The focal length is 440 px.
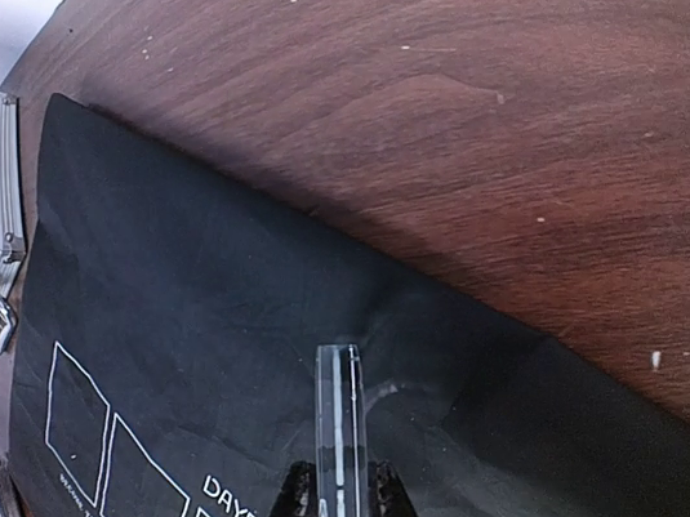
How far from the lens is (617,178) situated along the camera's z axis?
98mm

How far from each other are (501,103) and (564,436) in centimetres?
9.3

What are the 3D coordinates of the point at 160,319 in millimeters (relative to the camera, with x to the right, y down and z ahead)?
(-83, 28, 185)

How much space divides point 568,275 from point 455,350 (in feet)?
0.119

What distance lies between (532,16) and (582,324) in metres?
0.090

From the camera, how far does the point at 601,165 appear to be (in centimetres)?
10.1

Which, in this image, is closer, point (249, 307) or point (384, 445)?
point (384, 445)

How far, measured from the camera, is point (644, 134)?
9.4 centimetres

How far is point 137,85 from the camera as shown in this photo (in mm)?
215

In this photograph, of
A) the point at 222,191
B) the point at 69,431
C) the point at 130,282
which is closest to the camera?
the point at 222,191

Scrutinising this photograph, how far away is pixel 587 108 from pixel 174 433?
206mm

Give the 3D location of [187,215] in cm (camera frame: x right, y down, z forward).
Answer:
(-6.5, -1.8, 17.4)

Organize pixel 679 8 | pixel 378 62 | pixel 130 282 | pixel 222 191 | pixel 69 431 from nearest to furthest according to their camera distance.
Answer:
pixel 679 8, pixel 378 62, pixel 222 191, pixel 130 282, pixel 69 431

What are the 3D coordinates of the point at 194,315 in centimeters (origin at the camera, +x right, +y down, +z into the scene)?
(-6.2, 2.4, 17.3)

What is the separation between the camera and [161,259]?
0.184 m

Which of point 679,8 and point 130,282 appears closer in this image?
point 679,8

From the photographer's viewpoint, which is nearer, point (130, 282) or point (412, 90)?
point (412, 90)

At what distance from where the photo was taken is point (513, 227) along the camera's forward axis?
0.371ft

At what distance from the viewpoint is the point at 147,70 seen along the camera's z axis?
211 mm

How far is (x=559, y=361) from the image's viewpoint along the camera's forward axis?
10.1 cm

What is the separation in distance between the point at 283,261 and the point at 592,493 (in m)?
0.120

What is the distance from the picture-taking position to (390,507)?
0.239 feet

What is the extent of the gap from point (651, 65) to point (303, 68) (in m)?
0.118
